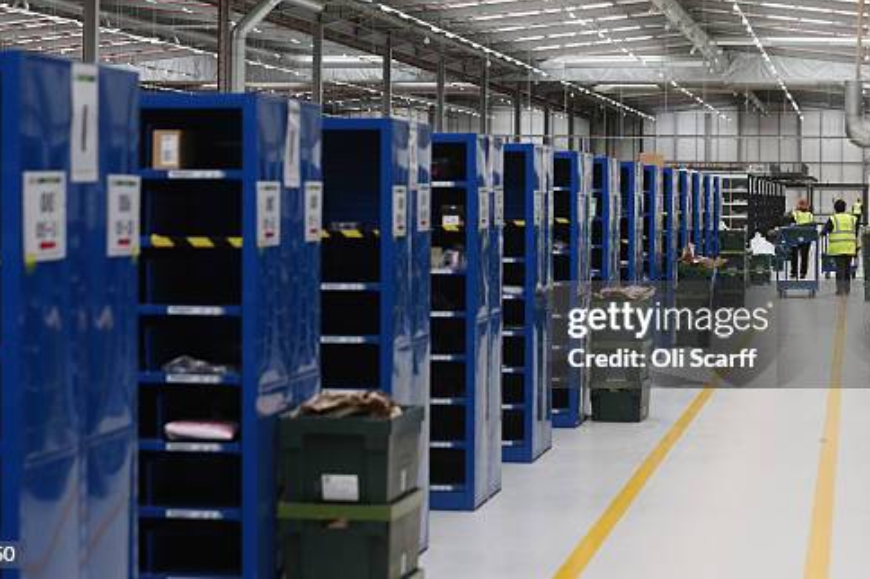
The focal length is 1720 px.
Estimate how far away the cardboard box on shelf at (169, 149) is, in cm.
782.4
